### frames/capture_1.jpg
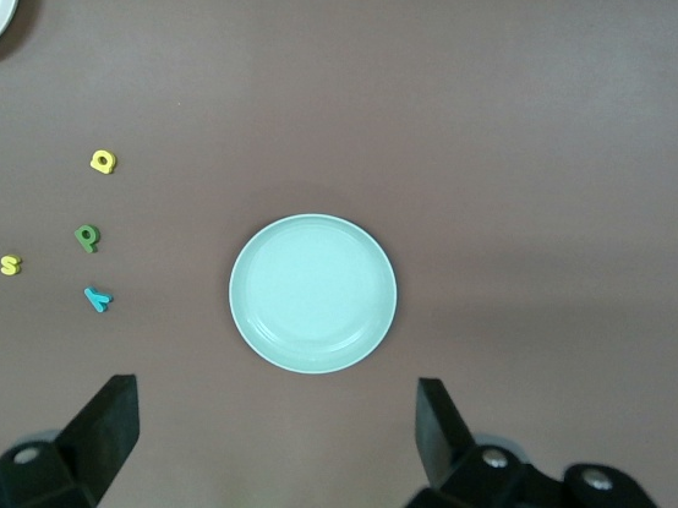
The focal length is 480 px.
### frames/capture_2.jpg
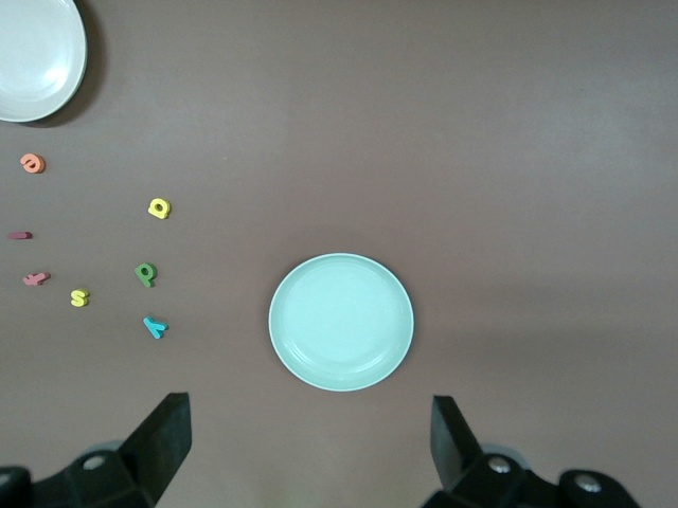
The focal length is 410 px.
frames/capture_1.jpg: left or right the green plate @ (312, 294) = right
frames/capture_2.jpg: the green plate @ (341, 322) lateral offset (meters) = right by 0.015
